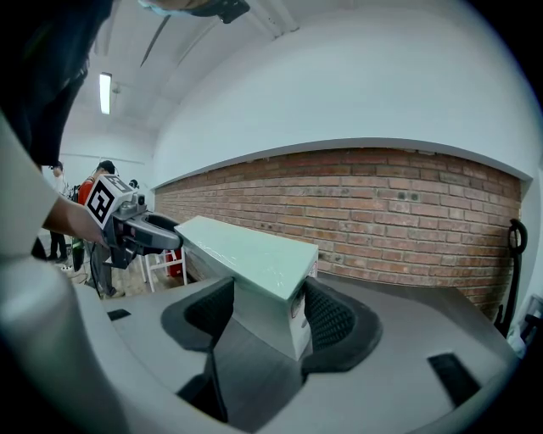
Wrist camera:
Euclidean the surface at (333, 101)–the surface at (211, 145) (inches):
38
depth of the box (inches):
4
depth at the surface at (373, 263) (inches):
20
